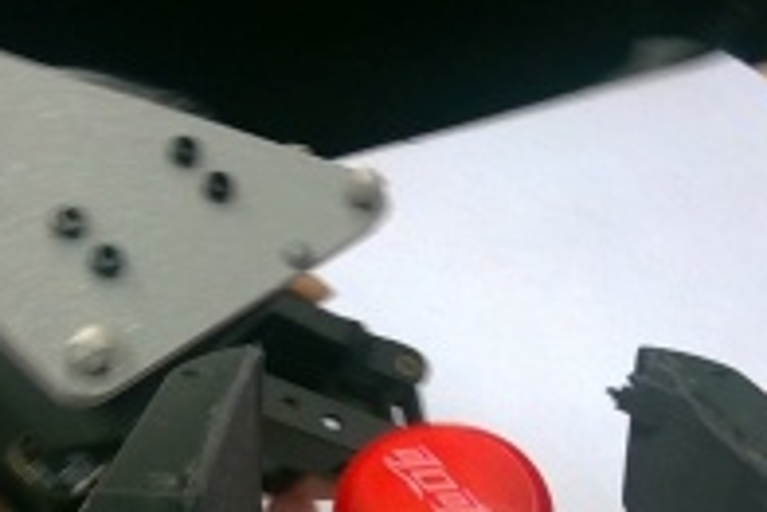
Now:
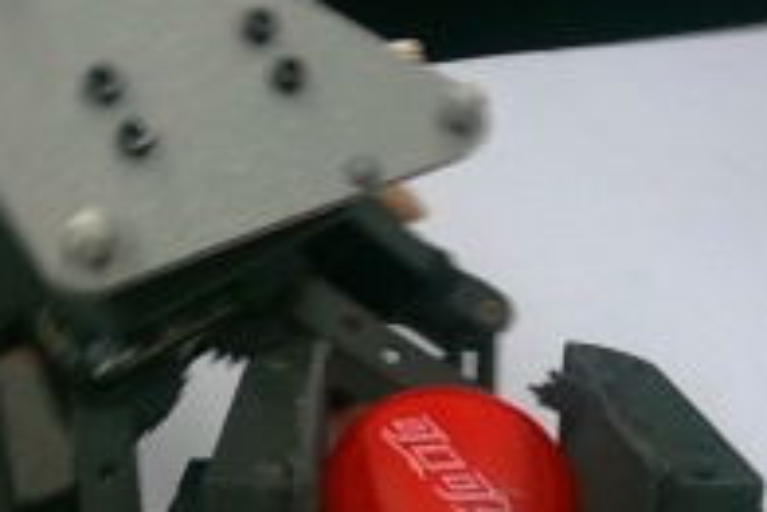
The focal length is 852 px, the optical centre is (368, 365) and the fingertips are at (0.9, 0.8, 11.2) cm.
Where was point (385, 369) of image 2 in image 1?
[328, 435]
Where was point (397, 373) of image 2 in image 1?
[339, 436]
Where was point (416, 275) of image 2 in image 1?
[336, 346]
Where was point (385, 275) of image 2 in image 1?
[309, 353]
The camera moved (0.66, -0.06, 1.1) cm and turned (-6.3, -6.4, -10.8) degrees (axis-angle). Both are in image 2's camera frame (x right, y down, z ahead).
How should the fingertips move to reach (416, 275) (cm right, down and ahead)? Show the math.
In image 1: (336, 346)
Lens distortion: small
Without the rotation = (336, 346) rotated by (6.3, 6.4, 10.8) degrees = (444, 255)
Disparity in x = 444 - 416 = 28 px
Pixels from centre = 444 - 368 = 76 px
Depth = (focal length · move right - pixels from centre · move ahead) / disparity = (852 · 0.66 - 76 · 1.1) / 28 = (562.32 - 83.6) / 28 = 478.72 / 28 = 17.1 cm
Right of the camera = (x - centre x) · depth / focal length = (416 - 368) · 17.1 / 852 = 1.0 cm
Down from the camera = (y - centre y) · depth / focal length = (275 - 365) · 17.1 / 852 = -1.8 cm
Offset = (right, down, depth) - fingertips = (1.0, -1.8, 17.1) - (0.9, 0.8, 11.2) = (0.1, -2.6, 5.9) cm
Would closing now pinch that exact spot? no
